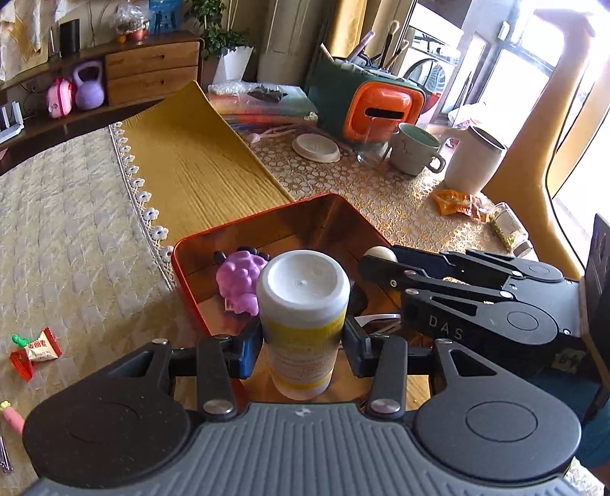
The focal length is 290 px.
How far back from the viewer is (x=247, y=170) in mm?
388

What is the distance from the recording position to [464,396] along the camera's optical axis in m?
0.056

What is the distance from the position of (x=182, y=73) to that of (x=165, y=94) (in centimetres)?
14.5

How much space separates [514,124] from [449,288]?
2807 mm

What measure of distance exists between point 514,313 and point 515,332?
0.062ft

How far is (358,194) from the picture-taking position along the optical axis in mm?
415

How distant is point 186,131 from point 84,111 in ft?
4.045

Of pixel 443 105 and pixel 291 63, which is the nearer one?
pixel 291 63

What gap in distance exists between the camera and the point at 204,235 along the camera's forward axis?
0.729 feet

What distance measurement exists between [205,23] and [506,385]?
5.825ft

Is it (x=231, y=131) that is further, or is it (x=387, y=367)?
(x=231, y=131)

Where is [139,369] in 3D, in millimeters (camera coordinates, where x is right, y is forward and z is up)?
(-51, 74, -36)

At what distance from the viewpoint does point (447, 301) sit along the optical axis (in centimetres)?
12.9

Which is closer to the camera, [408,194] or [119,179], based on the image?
[119,179]

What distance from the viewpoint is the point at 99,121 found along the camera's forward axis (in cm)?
110.4

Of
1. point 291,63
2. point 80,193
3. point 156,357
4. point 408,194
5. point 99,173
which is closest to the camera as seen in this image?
point 156,357

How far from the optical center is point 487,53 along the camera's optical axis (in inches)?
66.52

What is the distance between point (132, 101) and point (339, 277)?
5.174 feet

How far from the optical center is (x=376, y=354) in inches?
3.90

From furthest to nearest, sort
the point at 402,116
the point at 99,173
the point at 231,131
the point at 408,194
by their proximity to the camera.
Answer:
the point at 402,116
the point at 408,194
the point at 231,131
the point at 99,173

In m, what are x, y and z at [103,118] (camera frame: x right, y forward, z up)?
(-1.042, 1.106, 0.714)

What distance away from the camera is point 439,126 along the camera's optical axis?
213.4 centimetres

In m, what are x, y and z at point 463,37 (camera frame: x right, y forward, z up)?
(1.197, 1.394, 1.610)
